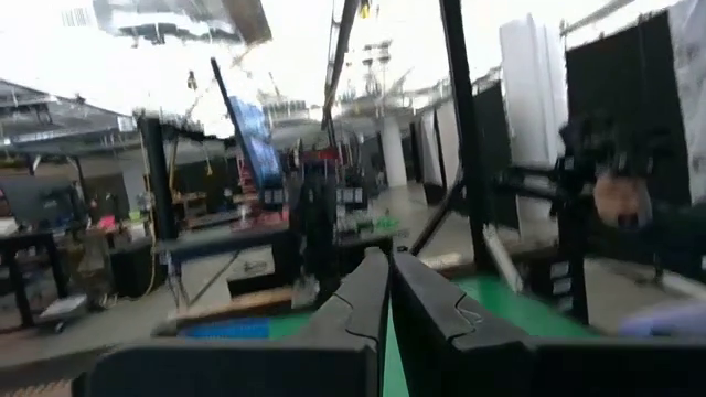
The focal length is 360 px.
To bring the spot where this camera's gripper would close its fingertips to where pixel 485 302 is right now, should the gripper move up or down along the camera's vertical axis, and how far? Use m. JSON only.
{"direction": "down", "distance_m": 0.166}

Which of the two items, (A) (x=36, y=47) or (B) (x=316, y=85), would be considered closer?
(A) (x=36, y=47)

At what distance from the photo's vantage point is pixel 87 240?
166.85 inches

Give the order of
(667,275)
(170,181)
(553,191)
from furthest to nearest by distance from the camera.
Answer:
(667,275) → (170,181) → (553,191)

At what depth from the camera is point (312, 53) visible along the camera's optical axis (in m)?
4.264

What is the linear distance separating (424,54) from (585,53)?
2.295 m

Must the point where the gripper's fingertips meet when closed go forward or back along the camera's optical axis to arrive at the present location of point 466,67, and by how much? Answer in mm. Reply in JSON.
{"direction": "forward", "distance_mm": 649}

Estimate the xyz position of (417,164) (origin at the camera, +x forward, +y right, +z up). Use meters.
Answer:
(5.177, 0.885, 0.542)

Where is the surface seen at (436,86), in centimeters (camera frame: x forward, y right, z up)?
(489.1, 109.6, 158.8)

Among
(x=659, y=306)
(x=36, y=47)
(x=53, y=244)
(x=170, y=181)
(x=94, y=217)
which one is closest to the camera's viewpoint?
(x=170, y=181)

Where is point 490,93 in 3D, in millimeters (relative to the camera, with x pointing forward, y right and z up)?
(4149, 1561, 1273)

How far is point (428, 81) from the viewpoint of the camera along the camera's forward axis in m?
4.858

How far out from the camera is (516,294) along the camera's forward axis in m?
0.669

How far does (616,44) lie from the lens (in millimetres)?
2479

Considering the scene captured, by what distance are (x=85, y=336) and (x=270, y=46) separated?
3.475 m

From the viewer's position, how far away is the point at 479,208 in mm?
793

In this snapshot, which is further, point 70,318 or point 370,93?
point 370,93

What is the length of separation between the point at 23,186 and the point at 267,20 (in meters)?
2.913

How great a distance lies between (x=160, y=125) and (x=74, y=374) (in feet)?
8.154

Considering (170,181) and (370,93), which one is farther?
(370,93)

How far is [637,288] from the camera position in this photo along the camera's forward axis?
2428 mm

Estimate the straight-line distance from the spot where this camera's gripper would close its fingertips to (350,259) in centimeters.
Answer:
100.5

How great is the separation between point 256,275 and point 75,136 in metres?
4.597

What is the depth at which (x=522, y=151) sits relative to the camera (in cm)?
398.5

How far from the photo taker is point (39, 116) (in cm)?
437.1

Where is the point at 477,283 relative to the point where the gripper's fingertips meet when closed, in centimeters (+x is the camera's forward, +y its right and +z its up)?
(64.3, 24.5, -15.3)

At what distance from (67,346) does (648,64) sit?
4.877 meters
